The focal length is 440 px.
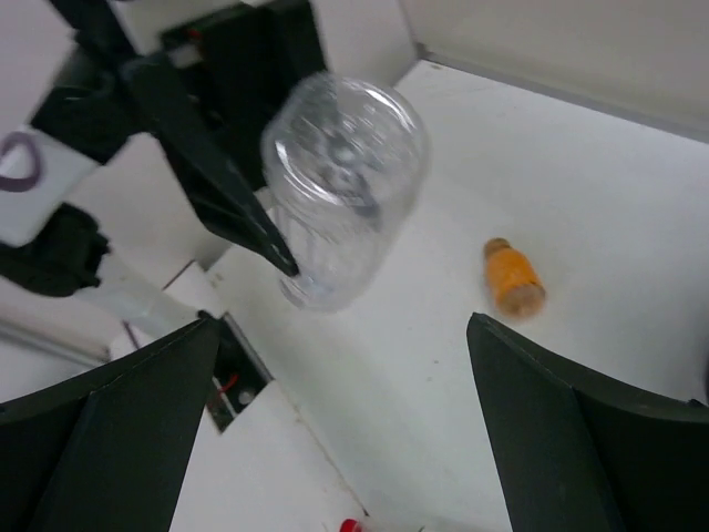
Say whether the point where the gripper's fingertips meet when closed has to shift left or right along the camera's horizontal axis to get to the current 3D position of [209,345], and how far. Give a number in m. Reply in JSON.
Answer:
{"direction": "left", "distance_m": 0.043}

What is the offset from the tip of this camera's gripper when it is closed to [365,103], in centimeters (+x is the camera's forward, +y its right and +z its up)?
(1.2, 0.8, 8.0)

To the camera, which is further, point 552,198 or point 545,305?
point 552,198

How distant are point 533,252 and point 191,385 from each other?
0.61 m

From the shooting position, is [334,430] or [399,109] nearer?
[399,109]

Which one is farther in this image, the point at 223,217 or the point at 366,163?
the point at 223,217

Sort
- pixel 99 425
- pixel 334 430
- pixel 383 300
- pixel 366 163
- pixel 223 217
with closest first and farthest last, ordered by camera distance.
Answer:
pixel 99 425 < pixel 366 163 < pixel 223 217 < pixel 334 430 < pixel 383 300

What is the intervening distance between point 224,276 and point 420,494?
581mm

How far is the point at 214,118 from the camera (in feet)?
0.80

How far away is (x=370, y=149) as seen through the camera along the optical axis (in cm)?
15.8

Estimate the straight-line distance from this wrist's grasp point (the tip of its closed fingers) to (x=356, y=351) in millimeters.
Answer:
554

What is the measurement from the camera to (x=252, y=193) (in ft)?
0.72

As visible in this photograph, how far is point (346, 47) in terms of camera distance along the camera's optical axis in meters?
0.95

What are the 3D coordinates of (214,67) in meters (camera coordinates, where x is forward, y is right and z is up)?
(0.221, -0.072, 0.103)

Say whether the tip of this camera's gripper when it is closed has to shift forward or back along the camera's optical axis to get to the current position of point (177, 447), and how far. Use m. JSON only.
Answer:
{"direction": "back", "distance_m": 0.033}

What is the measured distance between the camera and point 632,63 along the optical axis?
2.121 feet

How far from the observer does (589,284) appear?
0.59m

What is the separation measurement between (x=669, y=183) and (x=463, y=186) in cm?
29.8

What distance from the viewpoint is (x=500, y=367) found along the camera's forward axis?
11.6cm

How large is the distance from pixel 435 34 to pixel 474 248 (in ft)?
1.82

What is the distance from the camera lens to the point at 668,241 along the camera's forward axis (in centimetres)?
57.1

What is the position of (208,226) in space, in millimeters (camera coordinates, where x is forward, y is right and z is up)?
(258, -87, 25)

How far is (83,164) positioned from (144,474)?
1.052 ft

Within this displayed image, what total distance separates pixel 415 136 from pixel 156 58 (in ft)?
0.42

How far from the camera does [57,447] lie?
0.233 feet

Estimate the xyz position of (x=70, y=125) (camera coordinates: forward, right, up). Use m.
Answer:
(0.303, -0.200, 0.100)

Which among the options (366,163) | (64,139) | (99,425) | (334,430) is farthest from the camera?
(334,430)
